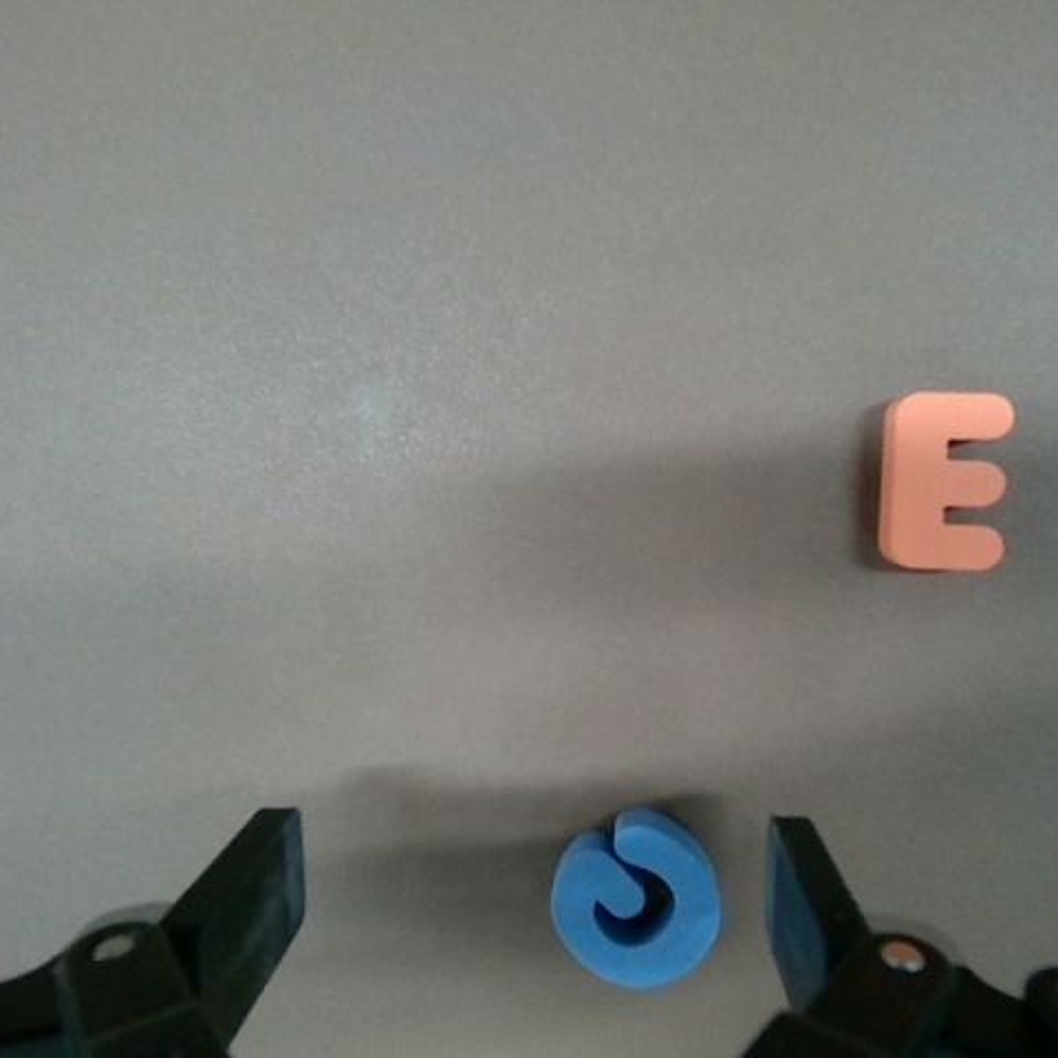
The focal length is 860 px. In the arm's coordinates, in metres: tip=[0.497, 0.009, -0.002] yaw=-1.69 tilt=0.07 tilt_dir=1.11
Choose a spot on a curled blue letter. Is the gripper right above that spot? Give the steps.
Curled blue letter: pixel (633, 887)
Going straight down, the gripper lands at: (539, 846)
Offset right in the picture ~ 0.019 m
Offset up in the picture ~ -0.005 m
Picture right, in the arm's axes = (cos(yaw), sin(yaw)) = (cos(-1.69), sin(-1.69)) = (-0.119, -0.993)
Picture up, in the arm's axes = (-sin(yaw), cos(yaw)) = (0.993, -0.119)
Move = offset right * picture right + offset up * picture up = 0.019 * (-0.119, -0.993) + (-0.005) * (0.993, -0.119) = (-0.007, -0.018) m
New position = tip + move = (0.497, 0.009) + (-0.007, -0.018) = (0.490, -0.009) m
Distance to move = sqrt((-0.007)**2 + (-0.018)**2) = 0.019 m
Lined up (within 0.02 m)? 0.019 < 0.02, so yes
